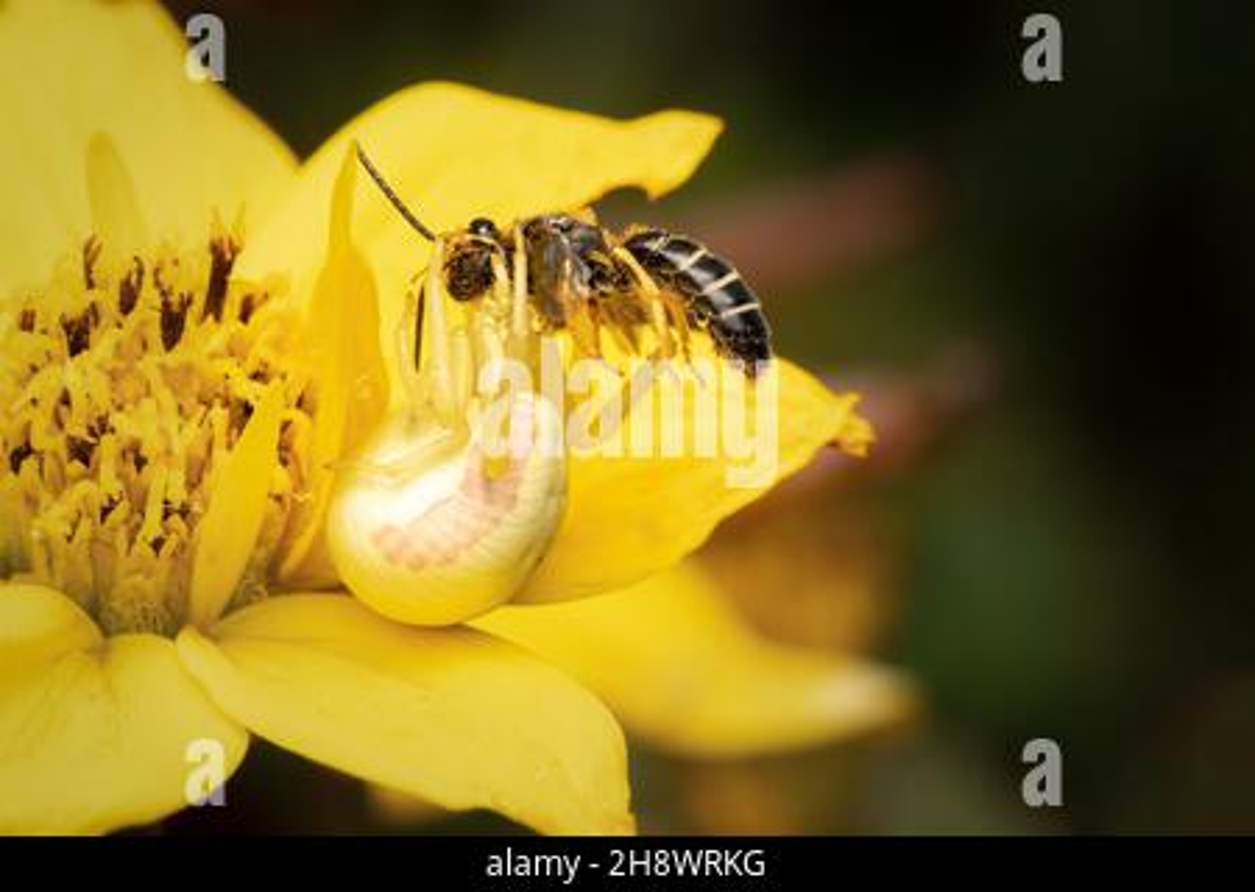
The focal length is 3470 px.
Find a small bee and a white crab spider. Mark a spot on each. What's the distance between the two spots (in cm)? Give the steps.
Small bee: at (603, 280), depth ~ 8.3 cm
White crab spider: at (450, 466), depth ~ 7.7 cm
Offset across the image ~ 0.6 cm
Depth offset = 8.3 - 7.7 = 0.6 cm
Total distance = sqrt(offset across the image**2 + depth offset**2) = sqrt(0.6**2 + 0.6**2) = 0.8 cm
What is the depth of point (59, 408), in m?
0.080
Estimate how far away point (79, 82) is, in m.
0.090
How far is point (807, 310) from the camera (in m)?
0.108
